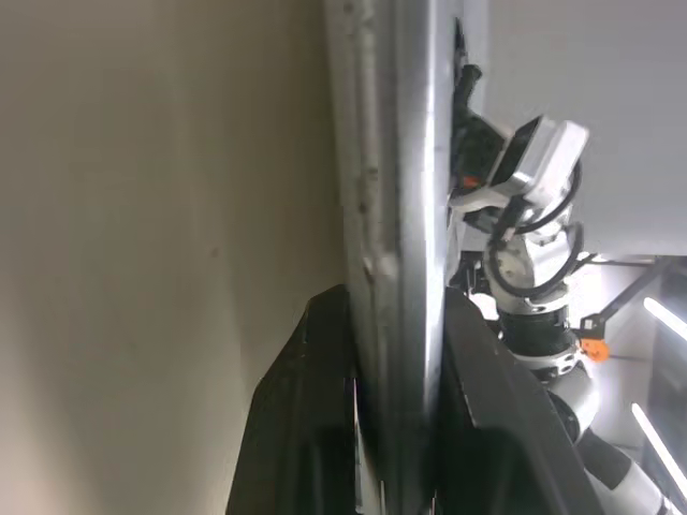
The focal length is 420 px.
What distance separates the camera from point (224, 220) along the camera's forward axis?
0.415 ft

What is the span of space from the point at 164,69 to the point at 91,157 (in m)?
0.032

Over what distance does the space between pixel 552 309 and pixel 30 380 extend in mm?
352

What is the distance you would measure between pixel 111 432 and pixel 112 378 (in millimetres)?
12

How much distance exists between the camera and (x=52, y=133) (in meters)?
0.079

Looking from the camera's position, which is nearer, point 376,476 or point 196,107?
point 376,476

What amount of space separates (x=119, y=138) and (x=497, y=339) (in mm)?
88

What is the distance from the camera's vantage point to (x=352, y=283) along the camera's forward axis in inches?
2.48

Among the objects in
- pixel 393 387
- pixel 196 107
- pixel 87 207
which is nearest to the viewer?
pixel 393 387

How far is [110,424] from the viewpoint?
93mm

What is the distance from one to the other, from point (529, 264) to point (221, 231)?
26.7cm

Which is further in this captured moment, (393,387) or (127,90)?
(127,90)

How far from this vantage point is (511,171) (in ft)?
0.791

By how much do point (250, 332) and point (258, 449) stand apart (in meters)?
0.085

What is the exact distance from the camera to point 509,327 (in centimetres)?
37.3

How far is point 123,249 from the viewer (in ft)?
0.311

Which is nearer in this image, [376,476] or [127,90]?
[376,476]

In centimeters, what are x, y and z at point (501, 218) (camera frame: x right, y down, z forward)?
(10.1, -2.5, 26.9)

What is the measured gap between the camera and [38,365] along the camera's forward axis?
7.8 cm

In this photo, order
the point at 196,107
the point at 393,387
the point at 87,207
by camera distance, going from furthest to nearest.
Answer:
1. the point at 196,107
2. the point at 87,207
3. the point at 393,387

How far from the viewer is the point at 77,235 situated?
84mm

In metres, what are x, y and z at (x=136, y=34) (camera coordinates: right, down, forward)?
(-0.047, -0.051, 0.095)

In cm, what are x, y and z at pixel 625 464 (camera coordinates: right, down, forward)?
(25.3, 18.5, 37.5)
